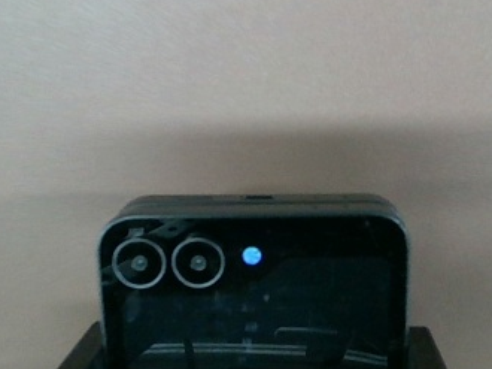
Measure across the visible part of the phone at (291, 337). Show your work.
Real size ~ 7.0 cm
Edges: (105, 337), (404, 337)
Size in the image = 404 - 105 = 299 px
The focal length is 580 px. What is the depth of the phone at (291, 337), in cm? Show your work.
Distance = focal length * real size / size in the image = 580 * 7.0 / 299 = 13.6 cm
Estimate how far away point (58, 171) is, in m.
0.196
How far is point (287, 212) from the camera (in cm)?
13.3
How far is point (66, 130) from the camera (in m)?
0.195
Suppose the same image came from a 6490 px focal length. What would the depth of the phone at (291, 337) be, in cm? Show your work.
Distance = focal length * real size / size in the image = 6490 * 7.0 / 299 = 151.9 cm
